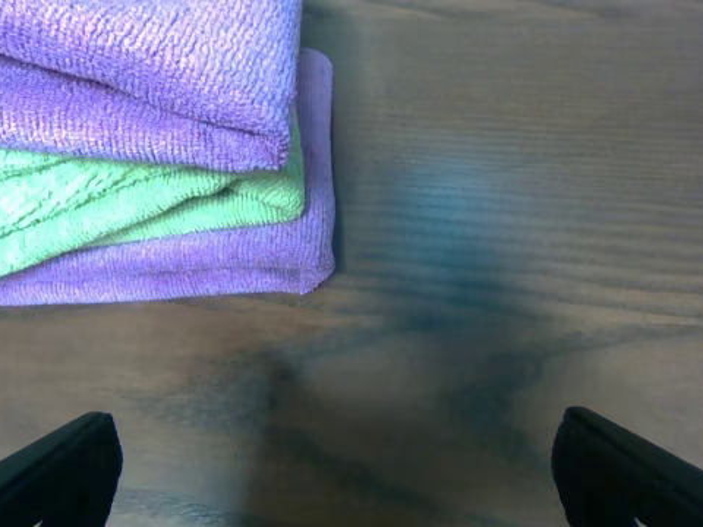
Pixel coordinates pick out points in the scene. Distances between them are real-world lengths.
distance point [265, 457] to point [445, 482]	0.064 metres
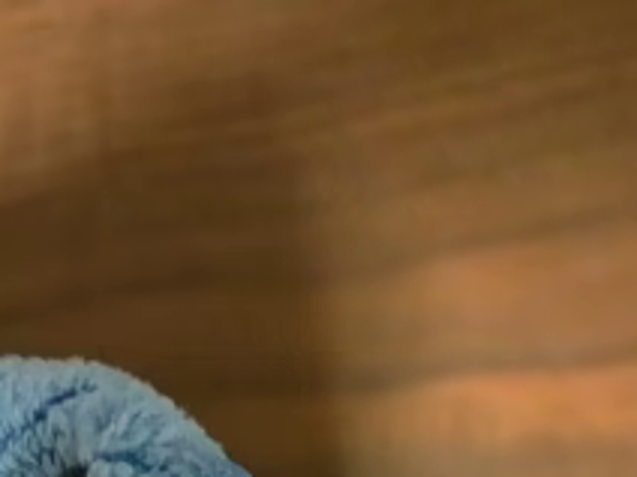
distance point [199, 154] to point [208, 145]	0.003 metres
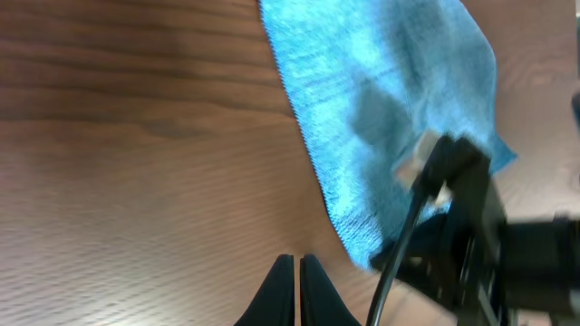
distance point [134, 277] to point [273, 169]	0.105 metres
